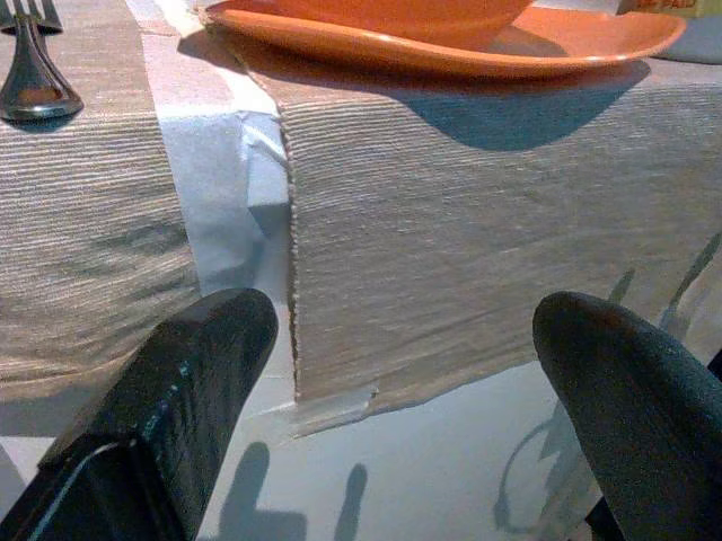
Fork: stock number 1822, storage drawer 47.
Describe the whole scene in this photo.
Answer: A gripper with two dark fingers is held in front of a table edge covered with white cloth and ribbed beige fabric that hangs over the side. Orange dishware sits on the table at the top, and part of a metal fork is visible at the upper left. Shadows fall across the hanging cloth.
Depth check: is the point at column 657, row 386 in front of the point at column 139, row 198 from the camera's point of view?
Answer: yes
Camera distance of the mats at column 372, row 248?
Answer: 19.0 centimetres
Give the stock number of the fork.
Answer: 1822
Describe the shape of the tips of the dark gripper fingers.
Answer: The tips of the fingers are rounded.
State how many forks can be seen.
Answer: One fork
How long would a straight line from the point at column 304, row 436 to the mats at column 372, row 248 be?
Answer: 15.6 centimetres
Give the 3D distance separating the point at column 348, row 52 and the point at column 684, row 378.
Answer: 12.7 centimetres
